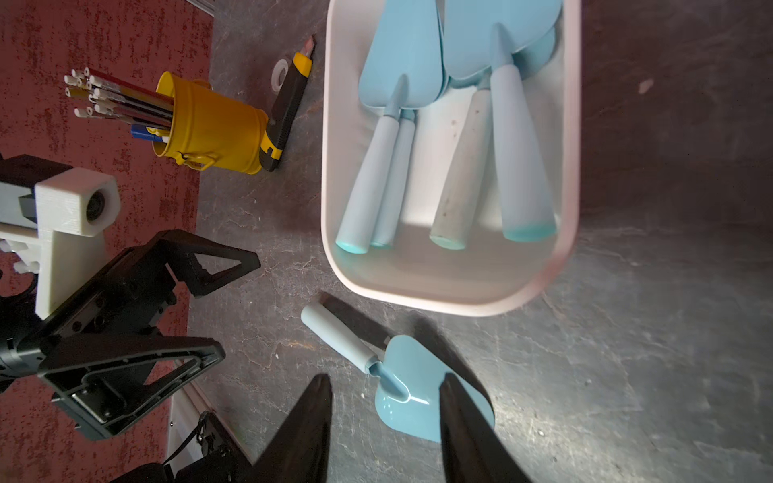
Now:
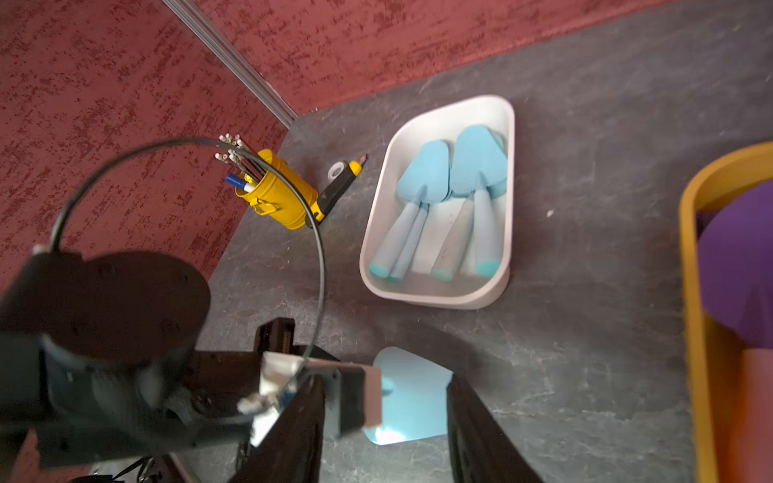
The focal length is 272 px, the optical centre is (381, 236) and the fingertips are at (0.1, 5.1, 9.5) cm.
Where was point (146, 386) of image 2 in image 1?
out of view
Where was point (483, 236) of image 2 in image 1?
[512, 165]
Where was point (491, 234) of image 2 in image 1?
[527, 156]
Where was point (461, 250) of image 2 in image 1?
[476, 192]
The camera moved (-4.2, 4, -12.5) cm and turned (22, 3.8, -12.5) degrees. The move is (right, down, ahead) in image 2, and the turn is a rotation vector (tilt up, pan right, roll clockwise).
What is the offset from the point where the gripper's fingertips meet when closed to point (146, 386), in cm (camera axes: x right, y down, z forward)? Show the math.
In image 1: out of view, so can't triangulate
Depth ≈ 13.4 cm
Right of the camera ≈ -11.6 cm
Down from the camera ≈ 6.9 cm
From the fingertips = (right, down, depth) - fingertips = (-11.6, 6.9, 13.4) - (0.1, 5.1, 9.5) = (-11.7, 1.8, 3.9) cm
Between the fingers? no
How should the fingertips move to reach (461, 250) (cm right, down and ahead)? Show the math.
In image 1: (476, 192)
Lens distortion: small
Corrected for the turn = (476, 192) rotated by (-22, -3.8, 12.5) degrees = (454, 317)
Parallax in y = 317 - 250 = 67 px
Pixels from centre = 317 - 236 = 81 px
Depth = (focal length * move down - pixels from centre * move ahead) / parallax = (272 * 4 - 81 * (-12.5)) / 67 = (1088 - (-1012.5)) / 67 = 2100.5 / 67 = 31.4 cm
Right of the camera = (x - centre x) * depth / focal length = (461 - 381) * 31.4 / 272 = 9.2 cm
Down from the camera = (y - centre y) * depth / focal length = (250 - 236) * 31.4 / 272 = 1.6 cm
From the fingertips = (right, down, depth) - fingertips = (9.2, 1.6, 31.4) - (0.1, 5.1, 9.5) = (9.1, -3.5, 21.9) cm
Between the fingers? no
